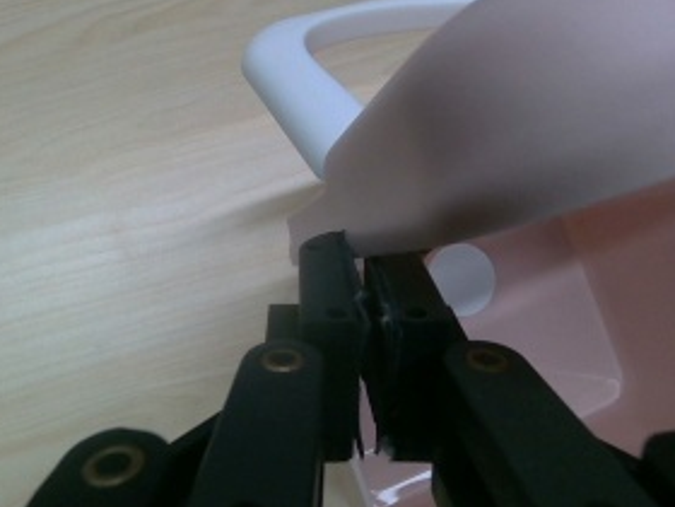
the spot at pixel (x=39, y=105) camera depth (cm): 30.2
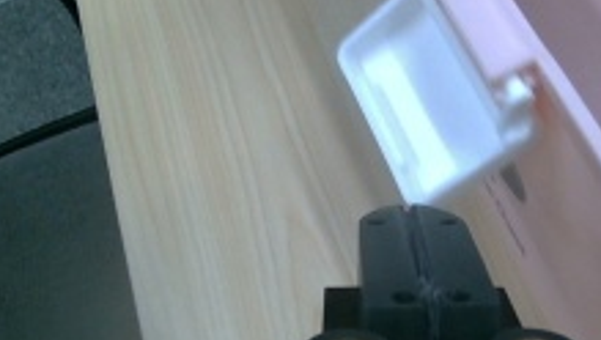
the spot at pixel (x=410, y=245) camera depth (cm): 9.7
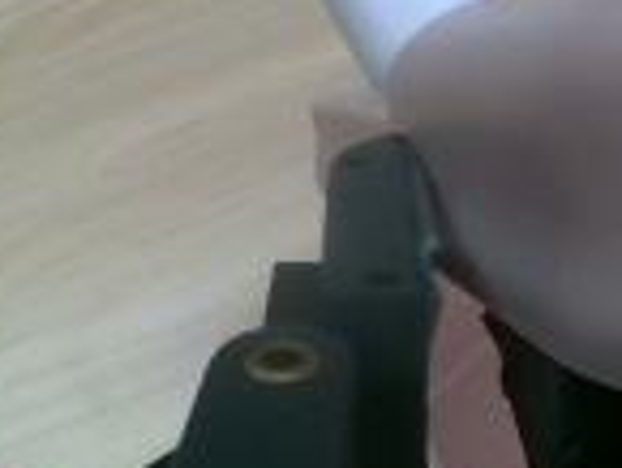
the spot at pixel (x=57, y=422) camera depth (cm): 31.2
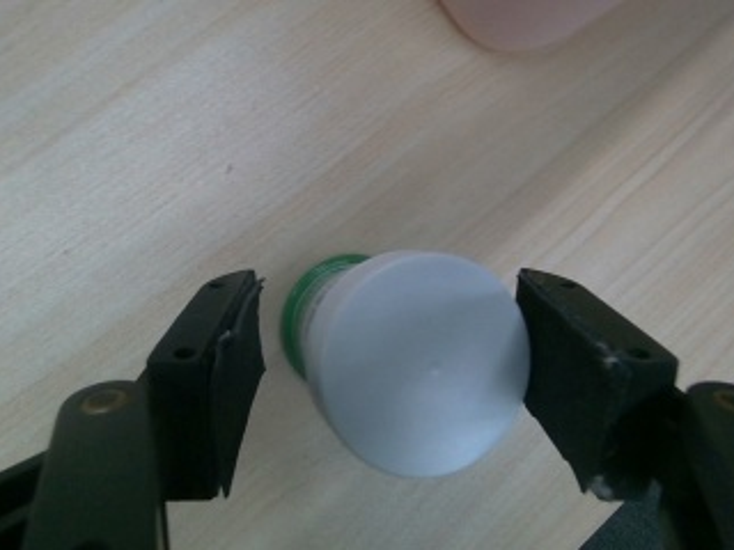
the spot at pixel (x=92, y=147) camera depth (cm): 11.8
